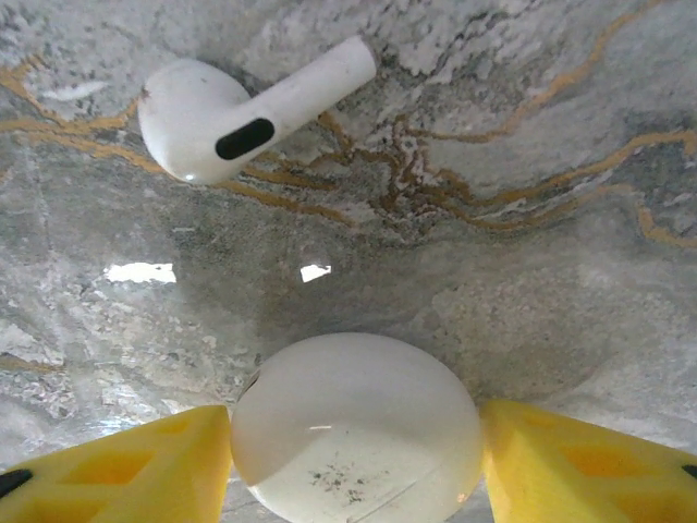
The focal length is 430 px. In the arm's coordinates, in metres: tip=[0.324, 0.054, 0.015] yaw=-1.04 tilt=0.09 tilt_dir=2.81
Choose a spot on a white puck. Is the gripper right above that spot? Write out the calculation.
White puck: pixel (358, 414)
Spot straight below the gripper: (354, 423)
Error right in the image ~ 0.002 m
Error up in the image ~ 0.021 m
Image right, in the arm's axes = (cos(yaw), sin(yaw)) = (cos(-1.04), sin(-1.04)) = (0.506, -0.862)
Image up, in the arm's axes = (-sin(yaw), cos(yaw)) = (0.862, 0.506)
Move = error right * image right + error up * image up = 0.002 * (0.506, -0.862) + 0.021 * (0.862, 0.506) = (0.019, 0.009) m
Target = tip + move = (0.324, 0.054) + (0.019, 0.009) = (0.343, 0.063) m
Length of the move = sqrt(0.019**2 + 0.009**2) = 0.021 m
Lined up (within 0.02 m)? 0.021 >= 0.02, so no
